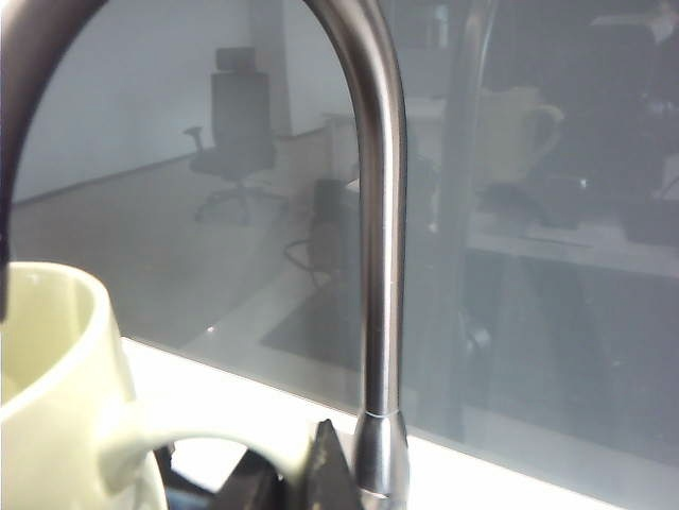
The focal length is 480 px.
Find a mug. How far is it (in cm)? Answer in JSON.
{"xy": [510, 148], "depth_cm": 28.0}
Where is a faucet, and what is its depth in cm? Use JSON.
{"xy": [354, 23], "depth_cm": 19.2}
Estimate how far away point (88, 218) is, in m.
0.49
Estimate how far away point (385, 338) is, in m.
0.27
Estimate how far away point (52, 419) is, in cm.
7.1
